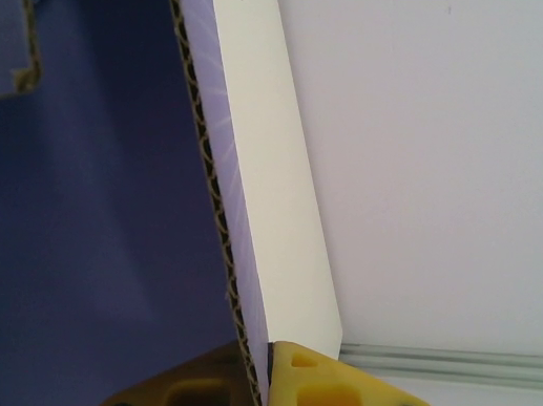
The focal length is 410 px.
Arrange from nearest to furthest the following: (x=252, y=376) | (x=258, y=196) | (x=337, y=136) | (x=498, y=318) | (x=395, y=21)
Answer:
1. (x=252, y=376)
2. (x=258, y=196)
3. (x=395, y=21)
4. (x=337, y=136)
5. (x=498, y=318)

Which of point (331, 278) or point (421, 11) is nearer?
point (421, 11)

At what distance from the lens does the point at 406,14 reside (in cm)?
42.4

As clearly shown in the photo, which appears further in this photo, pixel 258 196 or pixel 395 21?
pixel 395 21

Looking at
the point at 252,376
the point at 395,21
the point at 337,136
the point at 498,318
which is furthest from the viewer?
the point at 498,318

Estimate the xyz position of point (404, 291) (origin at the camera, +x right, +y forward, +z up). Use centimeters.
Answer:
(20.3, 62.4, -13.5)

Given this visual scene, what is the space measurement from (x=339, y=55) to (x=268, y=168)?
0.171 metres

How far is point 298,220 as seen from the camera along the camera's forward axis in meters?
0.485

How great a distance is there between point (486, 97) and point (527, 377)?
0.447 m

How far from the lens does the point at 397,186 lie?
53.4 cm

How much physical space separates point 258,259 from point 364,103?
9.51 inches

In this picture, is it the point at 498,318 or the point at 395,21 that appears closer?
the point at 395,21

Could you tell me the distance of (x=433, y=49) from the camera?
435mm

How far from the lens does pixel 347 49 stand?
46.2 centimetres

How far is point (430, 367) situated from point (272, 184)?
1.527ft

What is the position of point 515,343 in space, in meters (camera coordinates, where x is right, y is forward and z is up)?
(0.369, 0.618, -0.214)

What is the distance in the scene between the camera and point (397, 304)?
2.110 feet

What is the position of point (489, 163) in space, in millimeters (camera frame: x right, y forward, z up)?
(256, 482, 47)

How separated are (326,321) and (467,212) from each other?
24.2cm

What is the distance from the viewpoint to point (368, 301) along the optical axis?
0.659 m

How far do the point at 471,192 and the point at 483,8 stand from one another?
8.26 inches

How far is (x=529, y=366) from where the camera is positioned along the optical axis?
0.620 m

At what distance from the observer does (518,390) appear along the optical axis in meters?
0.619
